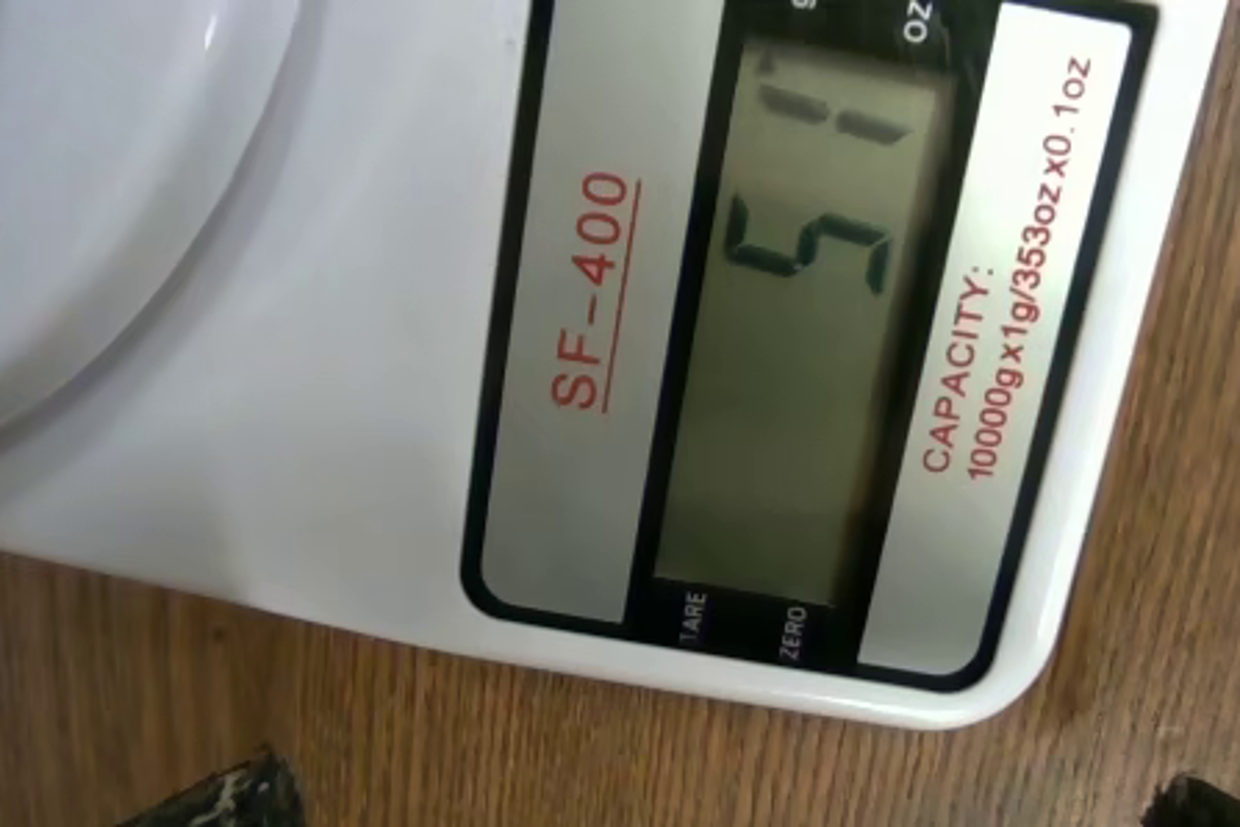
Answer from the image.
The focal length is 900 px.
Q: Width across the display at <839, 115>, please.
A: 0.8in
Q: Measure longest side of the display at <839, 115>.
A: 2.0in
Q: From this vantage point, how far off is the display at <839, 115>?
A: 3.3in
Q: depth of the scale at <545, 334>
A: 3.4in
